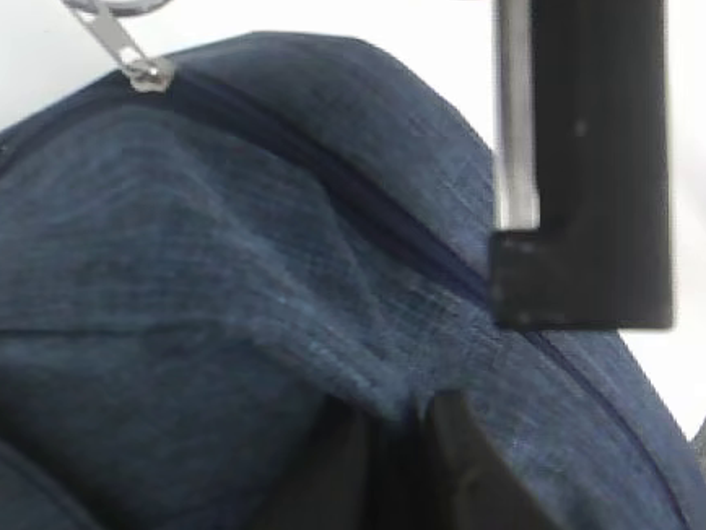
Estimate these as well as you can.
What's the as-the-crow-flies distance from the spot at pixel <243, 462> to the spot at pixel <462, 70>? In millimetres, please.
388

Estimate depth: the spot at pixel <93, 351>. In millimetres, please.
106

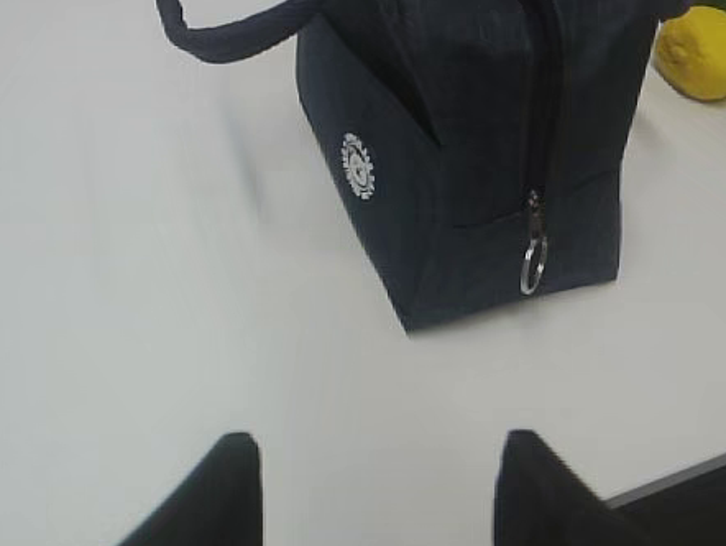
What's the as-the-crow-flies distance from the spot at pixel <281, 525> to the bag at <485, 89>? In millimetres, please.
208

Estimate depth: the spot at pixel <319, 481>. In millimetres, please.
375

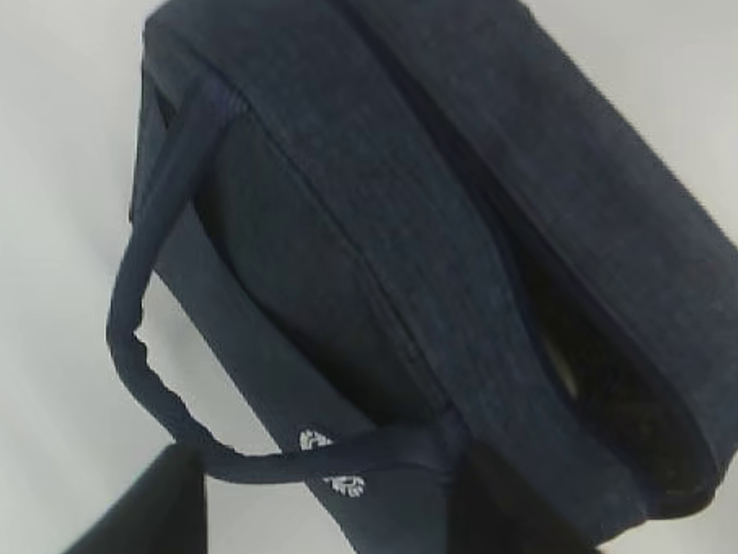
What's the as-the-crow-flies distance from the bag at <445, 217> to the spot at pixel <606, 460>? In millimetres, please.
75

Estimate depth: the bag at <445, 217>. In millimetres, please.
209

